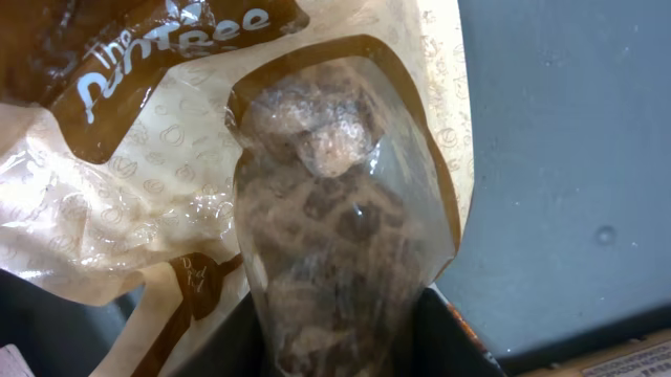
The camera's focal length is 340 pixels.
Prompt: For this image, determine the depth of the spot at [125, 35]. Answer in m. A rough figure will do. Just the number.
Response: 0.09

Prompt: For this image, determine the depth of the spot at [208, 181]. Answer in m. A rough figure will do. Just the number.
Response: 0.10

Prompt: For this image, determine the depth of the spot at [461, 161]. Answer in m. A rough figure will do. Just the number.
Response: 0.11

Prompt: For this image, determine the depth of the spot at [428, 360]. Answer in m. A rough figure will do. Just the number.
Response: 0.06

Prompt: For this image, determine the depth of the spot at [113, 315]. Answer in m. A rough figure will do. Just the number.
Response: 0.12

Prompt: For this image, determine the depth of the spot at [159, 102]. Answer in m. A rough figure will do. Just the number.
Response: 0.09

